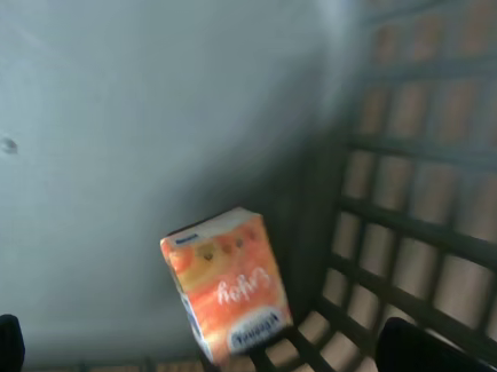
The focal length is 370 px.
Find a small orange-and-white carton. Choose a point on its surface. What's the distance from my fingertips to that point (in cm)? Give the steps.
Where the fingertips would meet: at (193, 338), depth ≈ 9.5 cm
Small orange-and-white carton: at (227, 284), depth ≈ 18.5 cm
Forward = object depth − fingertip depth = 18.5 − 9.5 = 9.0 cm
Right of the fingertips ≈ 1.6 cm
Down from the fingertips ≈ 0.5 cm
Distance = √(forward² + right² + down²) = √(9.0² + 1.6² + 0.5²) = 9.2 cm
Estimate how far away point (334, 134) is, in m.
0.207
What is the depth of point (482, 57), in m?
0.150
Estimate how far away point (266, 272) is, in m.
0.192
